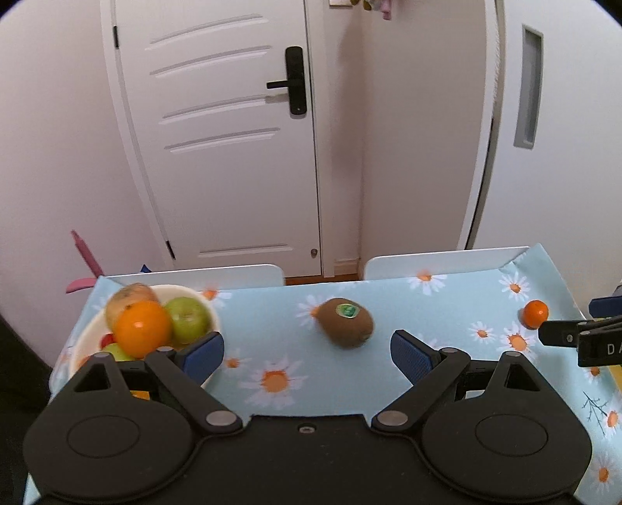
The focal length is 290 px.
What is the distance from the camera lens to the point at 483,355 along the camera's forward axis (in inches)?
10.70

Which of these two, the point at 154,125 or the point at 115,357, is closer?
the point at 115,357

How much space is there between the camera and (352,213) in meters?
1.304

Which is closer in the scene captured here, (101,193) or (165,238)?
(101,193)

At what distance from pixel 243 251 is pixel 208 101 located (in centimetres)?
73.5

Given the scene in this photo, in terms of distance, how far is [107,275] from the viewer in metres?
0.939

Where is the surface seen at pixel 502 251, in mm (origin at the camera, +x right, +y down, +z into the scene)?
(287, -26, 355)

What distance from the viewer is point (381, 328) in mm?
318

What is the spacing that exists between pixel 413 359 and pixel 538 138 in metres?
0.448

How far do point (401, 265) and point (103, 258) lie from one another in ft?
3.459

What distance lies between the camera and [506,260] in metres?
0.365

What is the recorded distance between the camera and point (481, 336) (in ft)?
0.955

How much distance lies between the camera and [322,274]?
59.61 inches

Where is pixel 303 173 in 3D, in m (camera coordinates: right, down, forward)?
(-0.015, -0.397, 1.166)

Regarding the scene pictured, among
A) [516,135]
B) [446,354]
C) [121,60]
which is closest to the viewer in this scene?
[446,354]

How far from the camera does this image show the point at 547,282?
30.3 centimetres

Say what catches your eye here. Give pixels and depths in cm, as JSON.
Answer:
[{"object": "white door", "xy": [233, 136], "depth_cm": 105.1}, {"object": "brown kiwi", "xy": [344, 323], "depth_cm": 28.7}, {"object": "small orange", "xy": [535, 313], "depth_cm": 27.6}, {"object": "cream bowl", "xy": [91, 330], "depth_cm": 29.3}]

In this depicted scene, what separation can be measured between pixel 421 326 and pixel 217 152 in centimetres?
107.0
